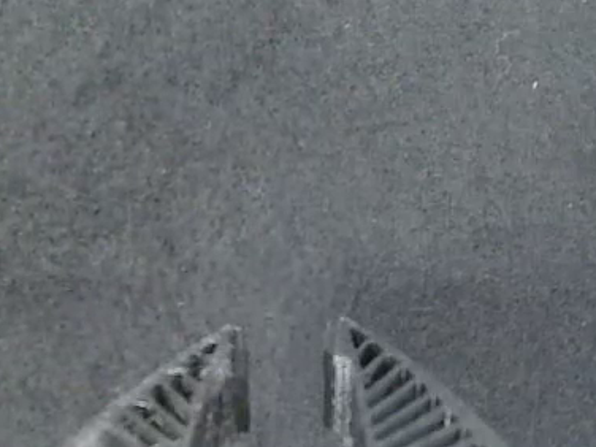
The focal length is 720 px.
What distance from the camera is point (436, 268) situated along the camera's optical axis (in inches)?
6.53

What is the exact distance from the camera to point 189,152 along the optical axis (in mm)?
169

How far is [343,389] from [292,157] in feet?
0.223

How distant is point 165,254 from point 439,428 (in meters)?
0.084

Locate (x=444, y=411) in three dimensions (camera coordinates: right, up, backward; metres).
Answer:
(0.021, -0.027, -0.103)

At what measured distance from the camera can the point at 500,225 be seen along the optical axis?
16.9cm

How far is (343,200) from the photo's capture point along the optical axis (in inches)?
6.63

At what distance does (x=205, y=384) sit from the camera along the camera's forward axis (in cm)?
11.2

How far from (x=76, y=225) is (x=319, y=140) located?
59 mm

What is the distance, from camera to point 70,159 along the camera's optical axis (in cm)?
16.8

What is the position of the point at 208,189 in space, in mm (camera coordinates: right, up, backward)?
(-21, 8, -168)

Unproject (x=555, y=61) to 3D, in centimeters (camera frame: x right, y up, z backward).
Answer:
(6.3, 4.0, -17.8)

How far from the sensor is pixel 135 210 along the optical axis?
166 millimetres

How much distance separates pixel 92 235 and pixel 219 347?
0.187 feet

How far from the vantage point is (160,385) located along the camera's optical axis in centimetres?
11.1

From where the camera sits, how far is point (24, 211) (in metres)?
0.165

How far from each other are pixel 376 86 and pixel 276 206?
38 millimetres

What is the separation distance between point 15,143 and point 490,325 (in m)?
0.117
